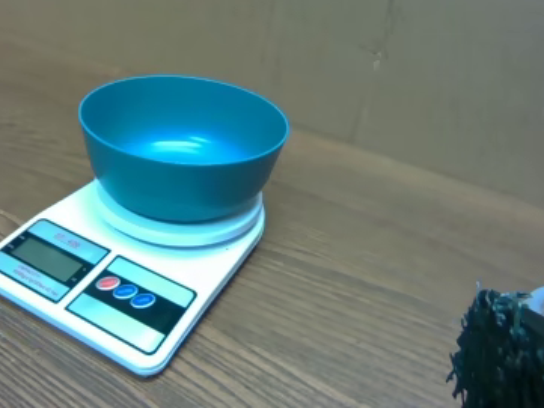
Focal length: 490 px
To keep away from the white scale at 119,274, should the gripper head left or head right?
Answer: Right
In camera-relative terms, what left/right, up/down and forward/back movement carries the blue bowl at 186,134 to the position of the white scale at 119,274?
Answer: Left: 33 mm; down: 96 mm; back: 137 mm
